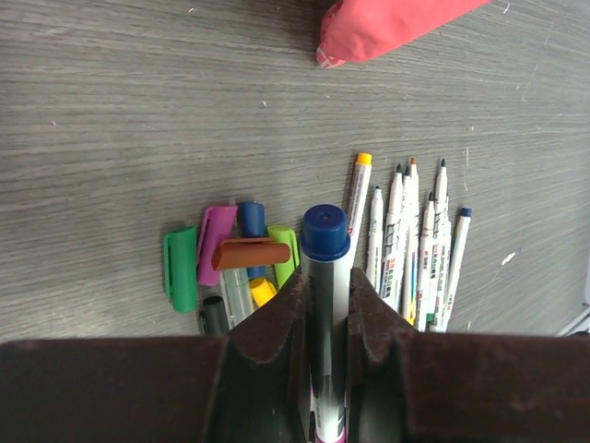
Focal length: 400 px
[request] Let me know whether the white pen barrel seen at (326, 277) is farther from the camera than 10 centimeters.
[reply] no
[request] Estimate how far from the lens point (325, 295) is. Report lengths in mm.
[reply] 89 millimeters
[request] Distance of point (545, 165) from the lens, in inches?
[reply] 16.9 inches
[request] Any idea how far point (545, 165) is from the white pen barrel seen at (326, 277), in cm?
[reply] 45.2 centimeters
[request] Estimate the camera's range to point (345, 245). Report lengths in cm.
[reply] 8.1 centimeters
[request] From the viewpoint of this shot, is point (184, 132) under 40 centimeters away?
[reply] yes
